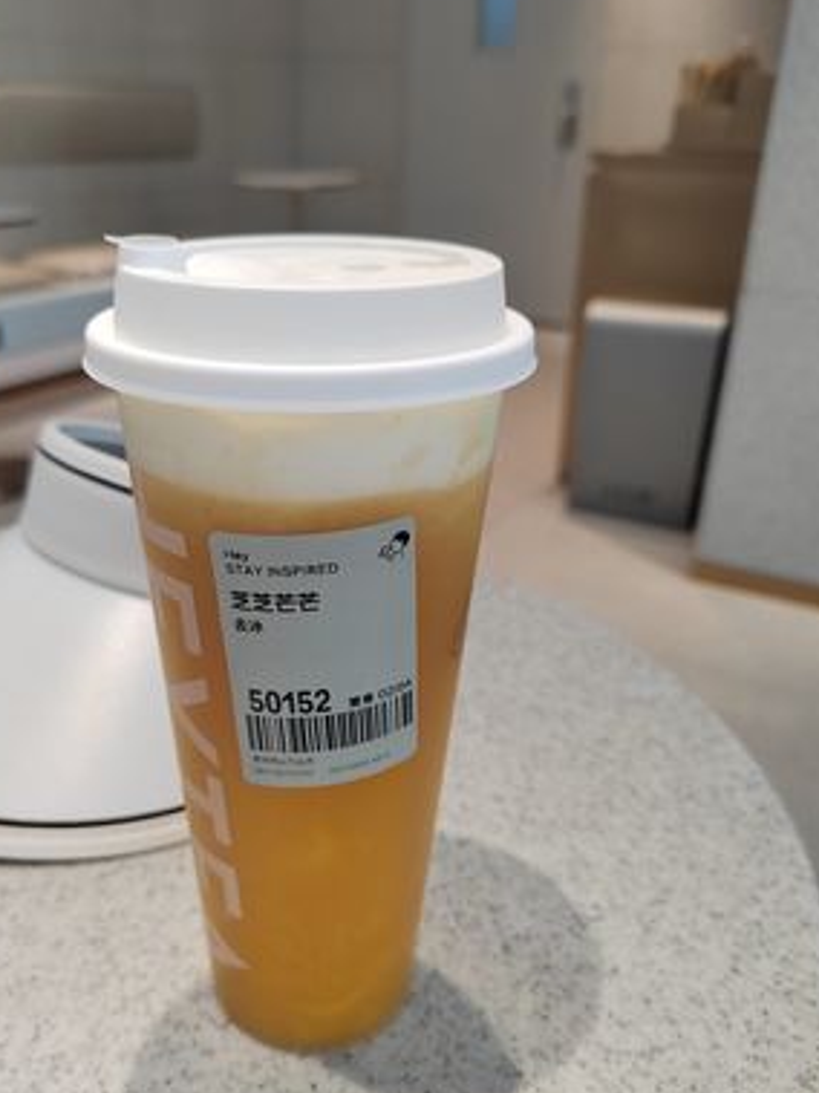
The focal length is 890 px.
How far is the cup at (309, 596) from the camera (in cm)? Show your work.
Opposite edges: (309, 235), (309, 1050)
Actual span ≈ 20.9 cm
Apparent span = 1050 − 235 = 815 px
Distance from the camera = focal length × actual span / apparent span = 890 × 20.9 / 815 = 22.8 cm
